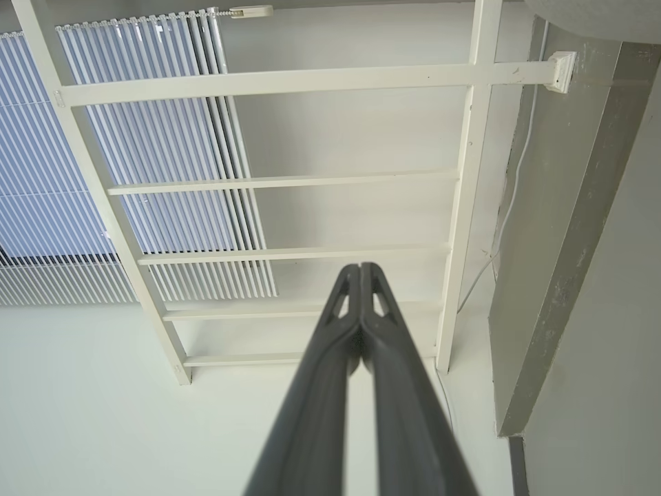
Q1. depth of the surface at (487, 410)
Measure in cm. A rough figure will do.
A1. 102 cm

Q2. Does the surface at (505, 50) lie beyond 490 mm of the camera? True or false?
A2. true

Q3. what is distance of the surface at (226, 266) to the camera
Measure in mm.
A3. 1019 mm

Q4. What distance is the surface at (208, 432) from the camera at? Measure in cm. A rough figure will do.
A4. 107 cm

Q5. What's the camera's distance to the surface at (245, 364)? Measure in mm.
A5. 1107 mm

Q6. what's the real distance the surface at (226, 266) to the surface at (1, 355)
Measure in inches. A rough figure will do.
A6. 38 in

